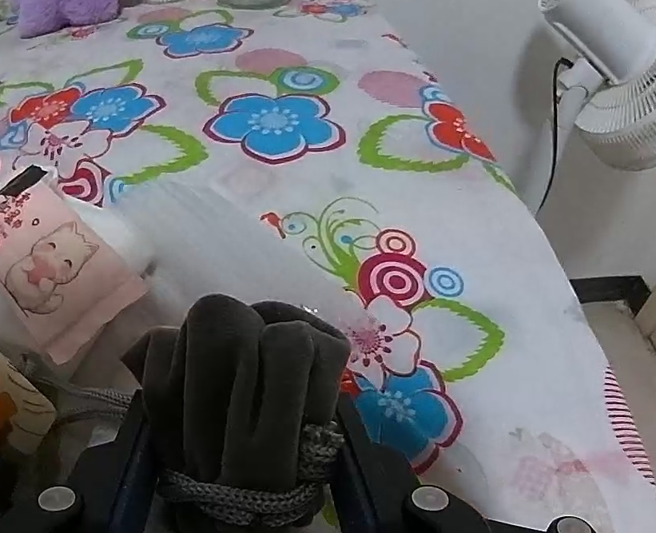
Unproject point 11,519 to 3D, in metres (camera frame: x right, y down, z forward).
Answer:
(-0.050, 0.042, 0.061)

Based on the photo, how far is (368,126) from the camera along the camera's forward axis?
0.286 meters

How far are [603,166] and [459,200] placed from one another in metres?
0.840

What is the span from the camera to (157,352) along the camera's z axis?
104 mm

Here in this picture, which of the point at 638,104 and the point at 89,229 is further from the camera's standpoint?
the point at 638,104

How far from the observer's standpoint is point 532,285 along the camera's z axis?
7.96 inches

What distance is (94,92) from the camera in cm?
31.2

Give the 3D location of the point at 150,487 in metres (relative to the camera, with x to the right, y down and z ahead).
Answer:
(-0.035, 0.046, 0.089)

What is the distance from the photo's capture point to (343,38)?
1.320ft

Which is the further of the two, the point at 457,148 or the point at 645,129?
the point at 645,129

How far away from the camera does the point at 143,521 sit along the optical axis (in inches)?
3.20

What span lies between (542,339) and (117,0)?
1.707 feet

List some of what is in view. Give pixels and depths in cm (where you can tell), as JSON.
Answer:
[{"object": "grey cord", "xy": [246, 497]}, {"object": "pink wipes pack", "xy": [54, 269], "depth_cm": 14.8}, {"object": "dark grey rolled gloves", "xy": [246, 373], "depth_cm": 9.2}]

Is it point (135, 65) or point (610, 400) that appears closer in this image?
point (610, 400)

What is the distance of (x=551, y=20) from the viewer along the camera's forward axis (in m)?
0.531

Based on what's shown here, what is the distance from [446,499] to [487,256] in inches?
5.90

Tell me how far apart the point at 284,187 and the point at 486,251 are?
10.0 cm

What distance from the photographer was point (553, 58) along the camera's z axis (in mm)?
700
